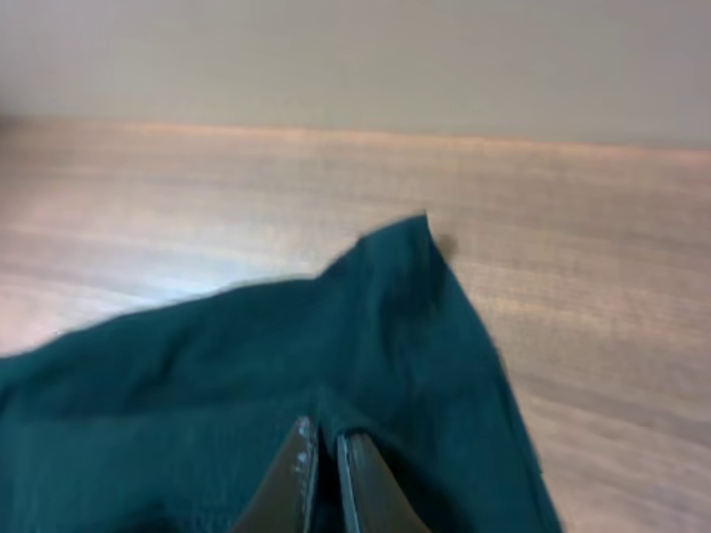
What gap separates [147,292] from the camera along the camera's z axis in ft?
1.468

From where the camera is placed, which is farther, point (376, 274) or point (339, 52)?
point (339, 52)

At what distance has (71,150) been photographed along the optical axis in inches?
25.16

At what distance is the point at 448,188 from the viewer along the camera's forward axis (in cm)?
42.4

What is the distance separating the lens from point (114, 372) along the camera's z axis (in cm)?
38.8

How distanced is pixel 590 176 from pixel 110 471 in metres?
0.432

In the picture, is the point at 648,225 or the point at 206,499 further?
the point at 648,225

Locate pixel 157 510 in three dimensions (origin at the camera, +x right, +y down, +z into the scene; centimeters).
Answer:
(-13.4, 16.5, 31.8)

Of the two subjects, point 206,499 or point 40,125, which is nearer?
point 206,499

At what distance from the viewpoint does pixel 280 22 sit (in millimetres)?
416

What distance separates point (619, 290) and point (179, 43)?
1.505 ft

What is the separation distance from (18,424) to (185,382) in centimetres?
15.4

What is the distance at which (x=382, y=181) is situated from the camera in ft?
1.473

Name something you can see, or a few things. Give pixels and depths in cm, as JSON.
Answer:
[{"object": "shorts", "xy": [165, 400], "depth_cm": 36.8}]

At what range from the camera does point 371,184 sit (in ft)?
1.479

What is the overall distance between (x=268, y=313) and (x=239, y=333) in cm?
2.9

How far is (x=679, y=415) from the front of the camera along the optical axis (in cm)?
28.2

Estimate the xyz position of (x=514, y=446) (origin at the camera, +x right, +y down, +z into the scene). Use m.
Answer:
(0.095, 0.108, 0.292)
